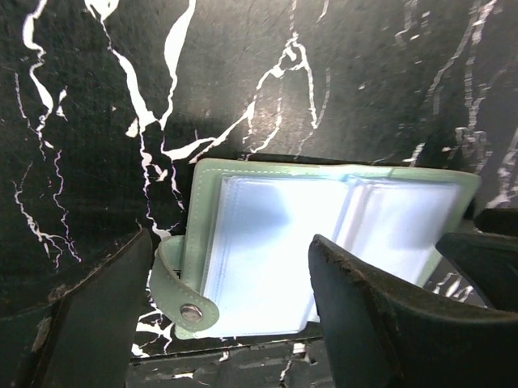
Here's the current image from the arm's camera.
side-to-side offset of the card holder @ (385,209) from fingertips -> right: 8.4 centimeters
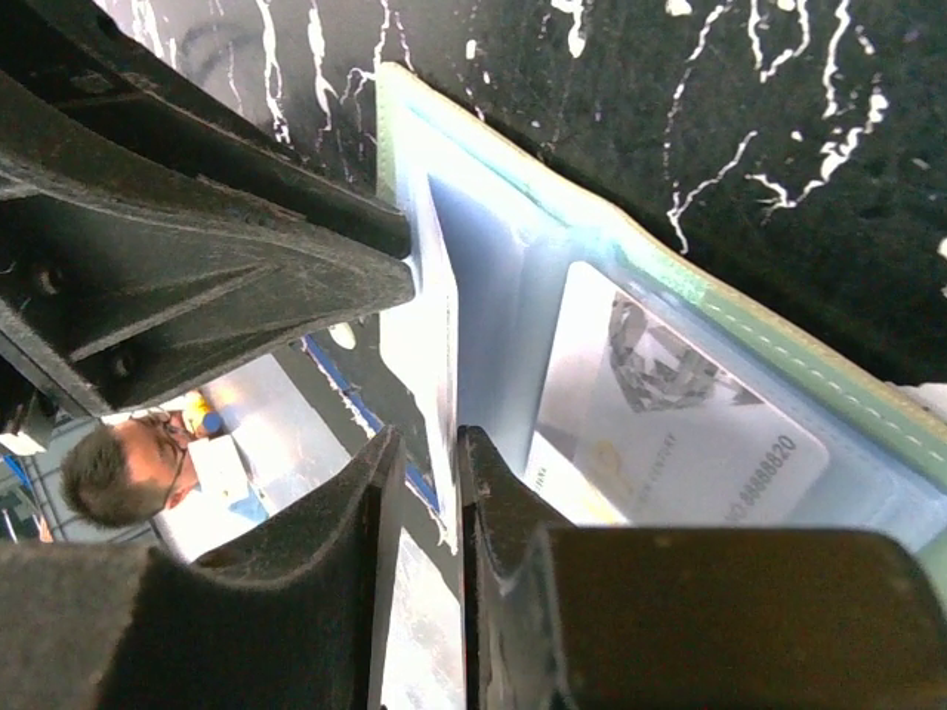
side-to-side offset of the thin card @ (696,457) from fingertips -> right: 5.0 centimeters
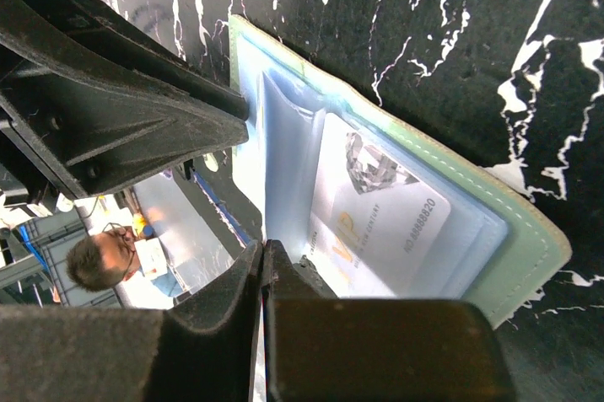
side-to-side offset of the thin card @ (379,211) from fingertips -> right: 4.2 centimeters
